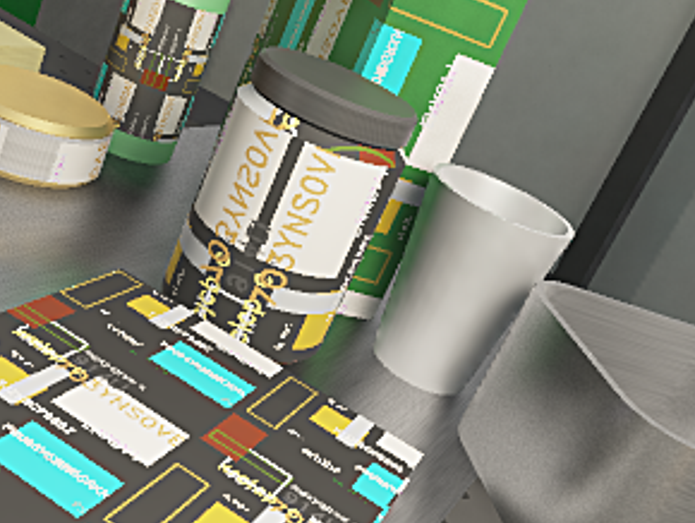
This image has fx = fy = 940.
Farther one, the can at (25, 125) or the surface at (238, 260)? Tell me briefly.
Probably the can at (25, 125).
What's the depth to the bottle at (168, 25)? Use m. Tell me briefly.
That's 0.534 m.
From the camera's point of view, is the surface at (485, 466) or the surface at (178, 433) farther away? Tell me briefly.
The surface at (485, 466) is further.
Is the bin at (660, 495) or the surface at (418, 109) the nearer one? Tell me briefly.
The bin at (660, 495) is closer.
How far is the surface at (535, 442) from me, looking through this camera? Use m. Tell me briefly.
Looks like 0.372 m.
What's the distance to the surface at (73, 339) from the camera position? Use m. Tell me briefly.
Looks like 0.339 m.
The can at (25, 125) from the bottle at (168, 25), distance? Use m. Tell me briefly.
It's about 0.118 m.
